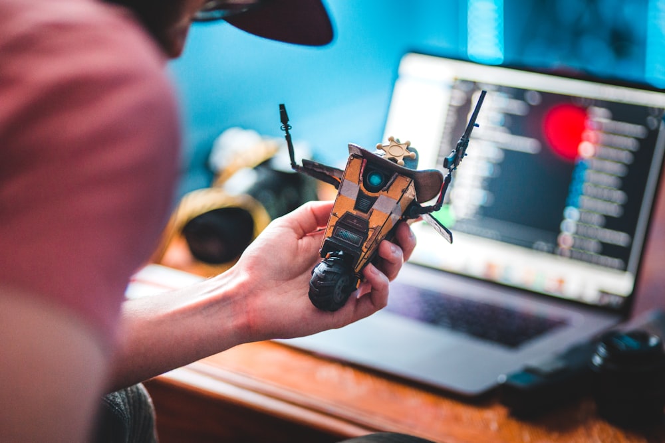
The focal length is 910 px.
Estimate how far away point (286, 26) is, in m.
0.736
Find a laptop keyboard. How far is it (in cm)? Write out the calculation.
Location: (469, 316)
Edges: (388, 299), (562, 324)
Size in pixels = √((562 - 388)² + (324 - 299)²) = 176 px
Physical size ≈ 19.7 cm
Depth = focal length · physical size / size in pixels = 910 · 19.7 / 176 = 101.9 cm
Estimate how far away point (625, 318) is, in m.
1.015
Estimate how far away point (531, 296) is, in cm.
105.9
